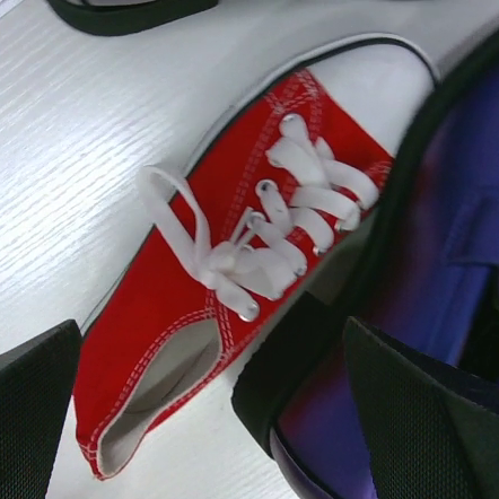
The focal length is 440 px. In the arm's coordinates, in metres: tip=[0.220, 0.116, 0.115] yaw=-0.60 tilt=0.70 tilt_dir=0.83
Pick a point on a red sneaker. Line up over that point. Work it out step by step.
Red sneaker: at (290, 174)
Going straight down, the gripper lands at: (194, 288)
Offset right in the picture ≈ 0.045 m
Offset up in the picture ≈ 0.053 m
Picture right, in the arm's axes = (cos(yaw), sin(yaw)) = (cos(-0.60), sin(-0.60)) = (0.825, -0.565)
Picture up, in the arm's axes = (-sin(yaw), cos(yaw)) = (0.565, 0.825)
Move = offset right × picture right + offset up × picture up = 0.045 × (0.825, -0.565) + 0.053 × (0.565, 0.825) = (0.067, 0.018) m
Goal = tip + move = (0.220, 0.116) + (0.067, 0.018) = (0.287, 0.134) m
Distance to move = √(0.067² + 0.018²) = 0.069 m
Already lined up (within 0.02 m)? 0.069 ≥ 0.02, so no
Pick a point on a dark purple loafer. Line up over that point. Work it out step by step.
Dark purple loafer: at (461, 273)
Going straight down, the gripper lands at: (194, 288)
Offset right in the picture ≈ 0.100 m
Offset up in the picture ≈ 0.014 m
Picture right, in the arm's axes = (cos(yaw), sin(yaw)) = (cos(-0.60), sin(-0.60)) = (0.825, -0.565)
Picture up, in the arm's axes = (-sin(yaw), cos(yaw)) = (0.565, 0.825)
Move = offset right × picture right + offset up × picture up = 0.100 × (0.825, -0.565) + 0.014 × (0.565, 0.825) = (0.090, -0.045) m
Goal = tip + move = (0.220, 0.116) + (0.090, -0.045) = (0.310, 0.071) m
Distance to move = √(0.090² + (-0.045)²) = 0.101 m
Already lined up (within 0.02 m)? 0.101 ≥ 0.02, so no
